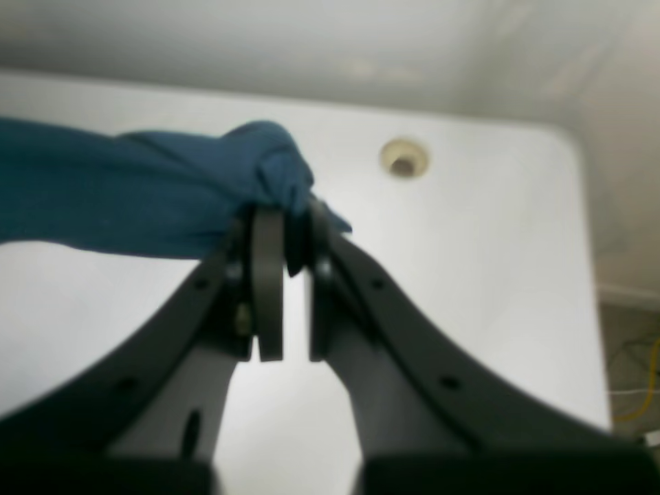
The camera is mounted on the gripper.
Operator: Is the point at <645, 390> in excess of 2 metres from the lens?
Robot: No.
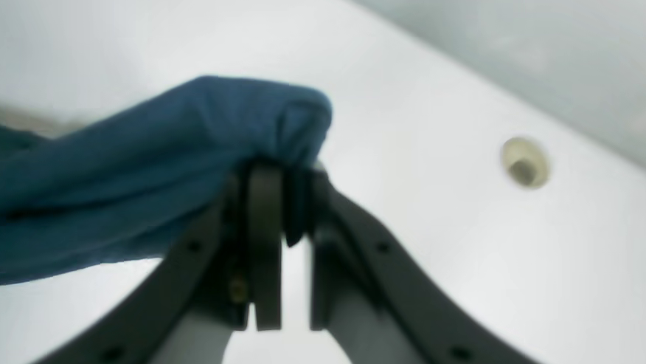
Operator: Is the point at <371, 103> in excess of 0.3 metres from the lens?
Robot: Yes.
